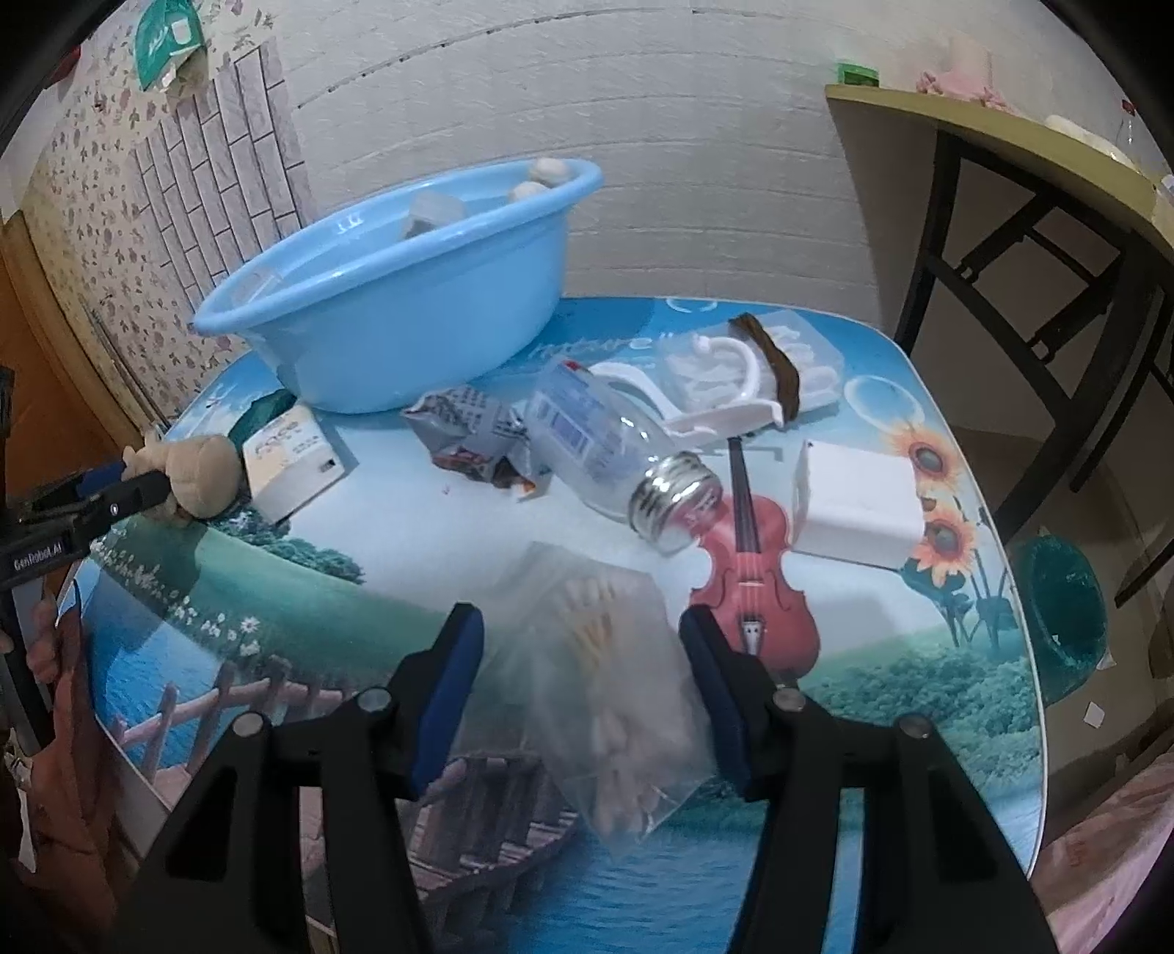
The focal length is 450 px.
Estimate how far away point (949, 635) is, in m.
0.11
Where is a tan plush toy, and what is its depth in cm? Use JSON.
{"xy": [202, 468], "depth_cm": 17.0}
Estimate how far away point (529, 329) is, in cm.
22.5
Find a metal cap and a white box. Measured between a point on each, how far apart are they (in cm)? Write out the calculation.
Metal cap: at (674, 501), depth ~ 13.3 cm
White box: at (858, 508), depth ~ 12.6 cm
Offset across the image ~ 6.1 cm
Depth offset = 13.3 - 12.6 = 0.7 cm
Total distance = sqrt(offset across the image**2 + depth offset**2) = sqrt(6.1**2 + 0.7**2) = 6.1 cm
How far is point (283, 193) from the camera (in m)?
0.59
